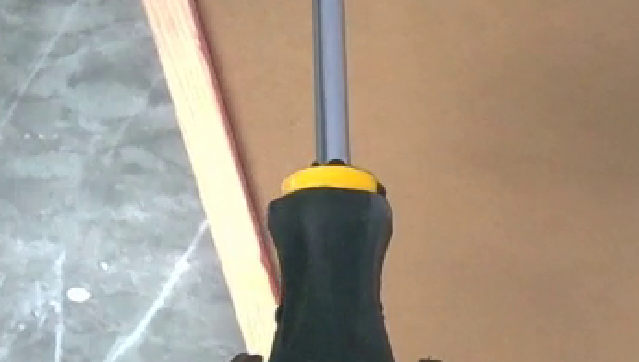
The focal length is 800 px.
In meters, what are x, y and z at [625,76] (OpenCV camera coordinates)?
(0.101, -0.034, 0.264)

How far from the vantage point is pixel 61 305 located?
301mm

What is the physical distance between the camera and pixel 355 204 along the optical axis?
13.5 centimetres

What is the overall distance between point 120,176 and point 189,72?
0.048 m

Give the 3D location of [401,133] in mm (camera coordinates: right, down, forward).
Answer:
(28, -15, 272)

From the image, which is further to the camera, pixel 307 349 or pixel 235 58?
pixel 235 58

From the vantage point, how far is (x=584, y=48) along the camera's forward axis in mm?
263

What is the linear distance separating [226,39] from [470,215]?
0.100m

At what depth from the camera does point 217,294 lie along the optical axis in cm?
29.6

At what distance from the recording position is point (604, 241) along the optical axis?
27.4 cm

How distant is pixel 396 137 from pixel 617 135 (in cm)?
7.5

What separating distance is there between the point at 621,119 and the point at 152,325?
183 millimetres

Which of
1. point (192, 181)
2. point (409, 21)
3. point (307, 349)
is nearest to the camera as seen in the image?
point (307, 349)

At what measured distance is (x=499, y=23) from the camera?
10.39 inches

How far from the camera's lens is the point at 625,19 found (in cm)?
26.1

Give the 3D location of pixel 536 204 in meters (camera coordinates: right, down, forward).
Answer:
(0.075, 0.008, 0.273)

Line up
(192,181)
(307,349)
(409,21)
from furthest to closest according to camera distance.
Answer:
(192,181), (409,21), (307,349)

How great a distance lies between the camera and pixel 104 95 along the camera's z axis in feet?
0.937

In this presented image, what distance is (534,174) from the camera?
271mm

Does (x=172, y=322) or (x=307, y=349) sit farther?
(x=172, y=322)

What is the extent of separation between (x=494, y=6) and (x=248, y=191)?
0.102 meters

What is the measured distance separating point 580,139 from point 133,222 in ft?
0.523

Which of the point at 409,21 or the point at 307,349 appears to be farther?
the point at 409,21
